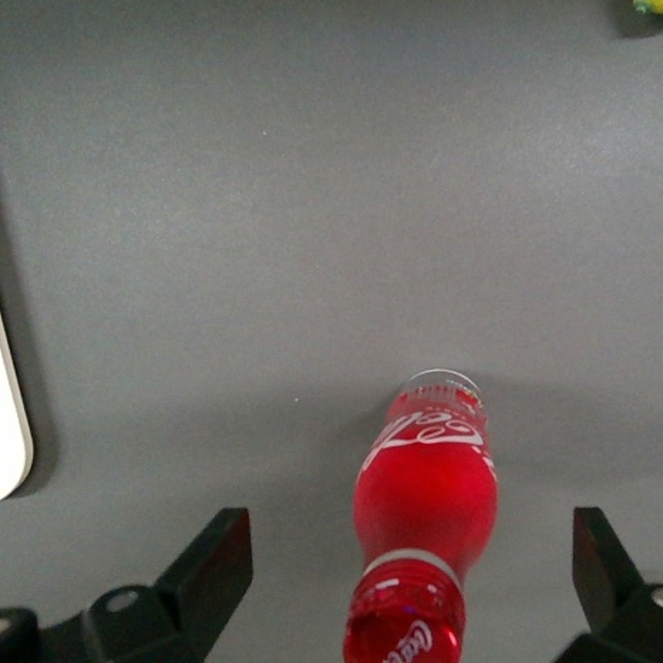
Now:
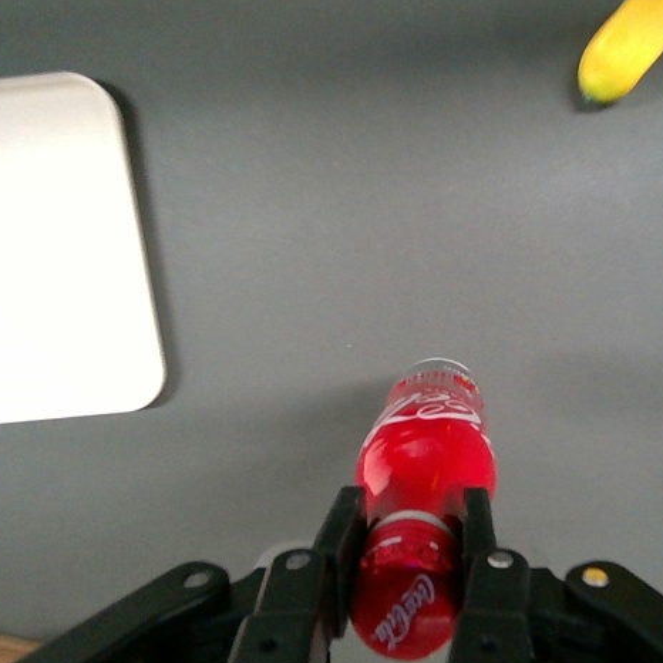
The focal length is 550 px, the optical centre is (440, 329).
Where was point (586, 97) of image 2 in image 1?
[639, 6]
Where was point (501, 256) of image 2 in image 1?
[516, 260]
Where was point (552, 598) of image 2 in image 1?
on the gripper
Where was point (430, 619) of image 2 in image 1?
moved
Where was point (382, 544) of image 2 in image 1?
moved
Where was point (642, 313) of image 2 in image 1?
out of view
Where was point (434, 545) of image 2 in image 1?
moved
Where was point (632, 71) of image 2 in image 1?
out of view
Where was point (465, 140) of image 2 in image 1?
[455, 87]
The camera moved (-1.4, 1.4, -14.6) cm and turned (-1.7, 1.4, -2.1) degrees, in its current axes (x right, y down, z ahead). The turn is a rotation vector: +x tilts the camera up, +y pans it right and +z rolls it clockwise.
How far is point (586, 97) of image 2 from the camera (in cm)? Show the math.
Same point in image 1: (639, 6)
Lens distortion: small
Without the rotation = (639, 6) rotated by (1.7, -1.4, 2.1) degrees = (639, -6)
Parallax in y = -6 - 97 = -103 px
Pixels from centre = -6 - 329 = -335 px
Depth = (focal length * move down - pixels from centre * move ahead) / parallax = (550 * 1.4 - (-335) * (-14.6)) / (-103) = (770 - 4891) / (-103) = -4121 / (-103) = 40.0 cm
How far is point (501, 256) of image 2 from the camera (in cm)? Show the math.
Same point in image 1: (516, 260)
Lens distortion: small
Without the rotation = (516, 260) rotated by (1.7, -1.4, 2.1) degrees = (505, 246)
Parallax in y = 246 - 256 = -10 px
Pixels from centre = 246 - 329 = -83 px
Depth = (focal length * move down - pixels from centre * move ahead) / parallax = (550 * 1.4 - (-83) * (-14.6)) / (-10) = (770 - 1211.8) / (-10) = -441.8 / (-10) = 44.2 cm
